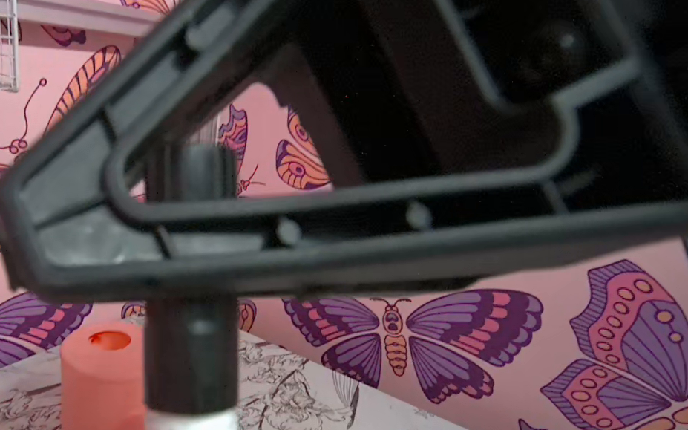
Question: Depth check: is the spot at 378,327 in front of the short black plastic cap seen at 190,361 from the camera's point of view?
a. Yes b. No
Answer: b.

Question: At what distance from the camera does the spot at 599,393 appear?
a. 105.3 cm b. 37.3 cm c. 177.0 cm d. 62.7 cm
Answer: d.

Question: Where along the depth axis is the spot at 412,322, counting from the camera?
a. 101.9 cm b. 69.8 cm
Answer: b.

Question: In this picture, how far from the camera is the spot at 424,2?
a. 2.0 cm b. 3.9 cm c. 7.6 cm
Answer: c.

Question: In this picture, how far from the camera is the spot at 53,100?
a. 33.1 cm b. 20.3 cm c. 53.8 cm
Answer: c.

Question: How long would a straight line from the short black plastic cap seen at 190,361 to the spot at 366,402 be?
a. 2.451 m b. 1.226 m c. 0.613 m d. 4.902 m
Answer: c.

